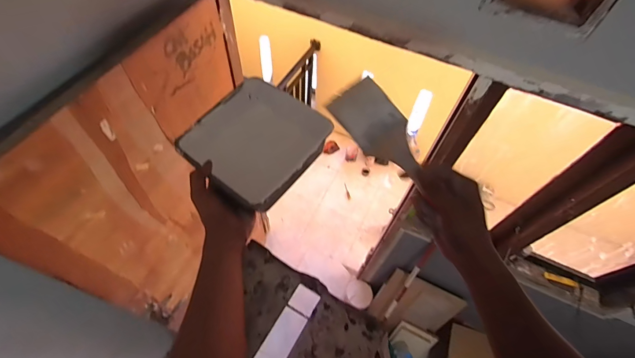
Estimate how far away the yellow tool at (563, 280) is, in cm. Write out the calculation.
Opposite edges: (543, 274), (579, 285)
Real size across the line of sight ≈ 15.5 cm
Size in pixels = √((579 − 543)² + (285 − 274)²) = 38 px
Focal length ≈ 320 px
Distance = focal length × real size / size in pixels = 320 × 15.5 / 38 = 130.5 cm
